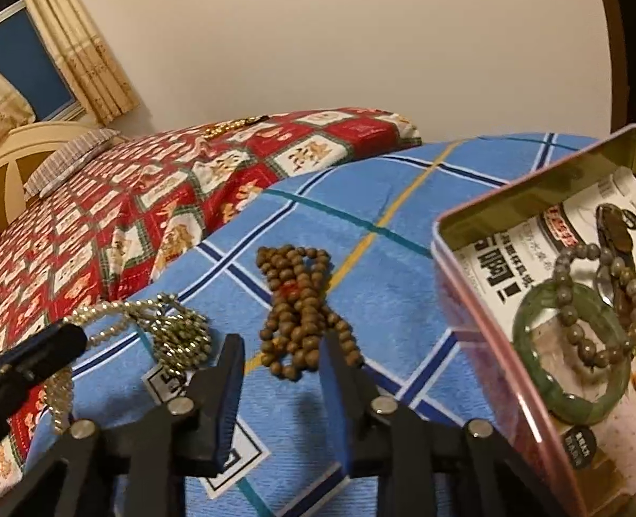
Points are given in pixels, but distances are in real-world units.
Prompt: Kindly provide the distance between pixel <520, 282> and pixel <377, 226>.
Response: 3.8 in

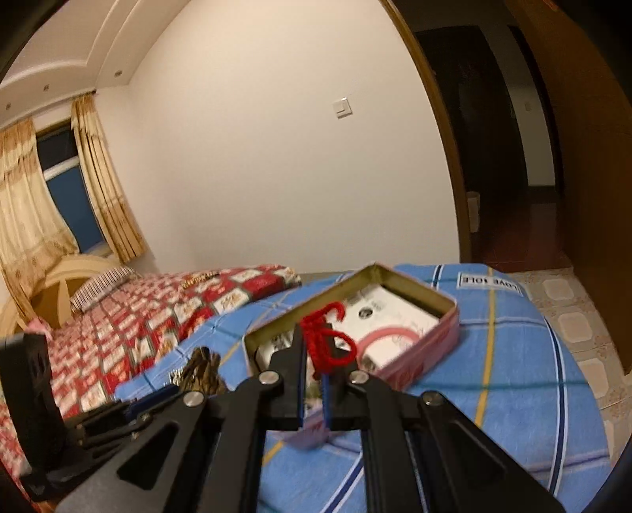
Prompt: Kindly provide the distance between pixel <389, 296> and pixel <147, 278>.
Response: 56.2 in

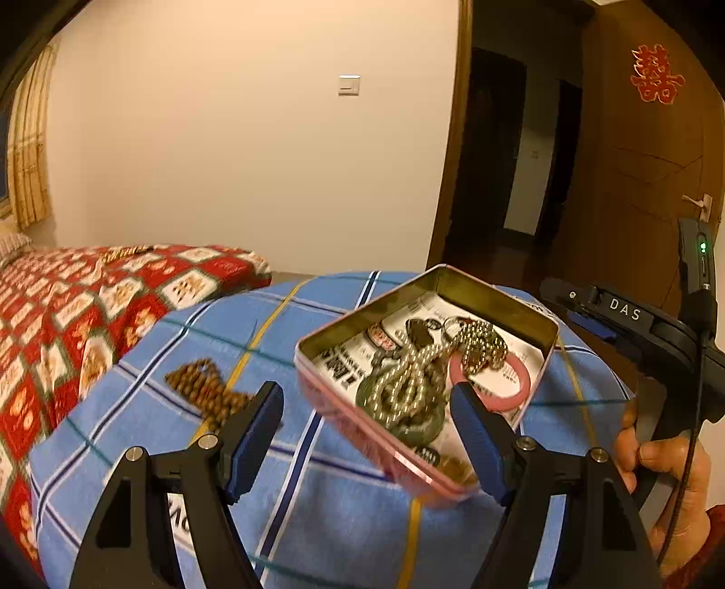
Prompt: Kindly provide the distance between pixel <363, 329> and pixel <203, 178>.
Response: 53.9 in

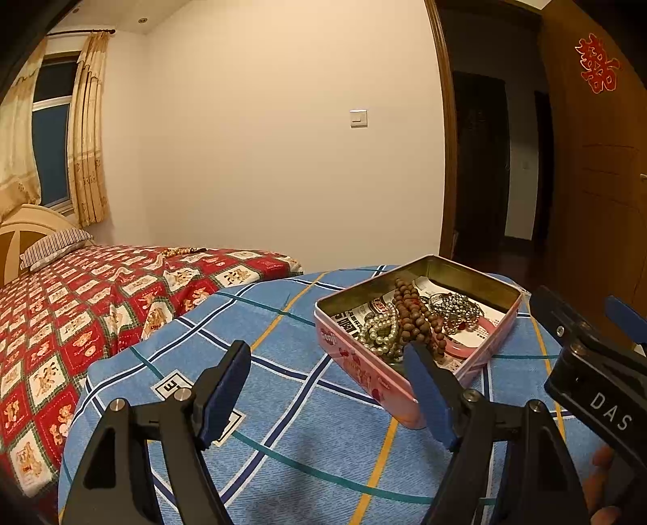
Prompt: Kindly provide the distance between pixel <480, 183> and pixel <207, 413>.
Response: 116.8 in

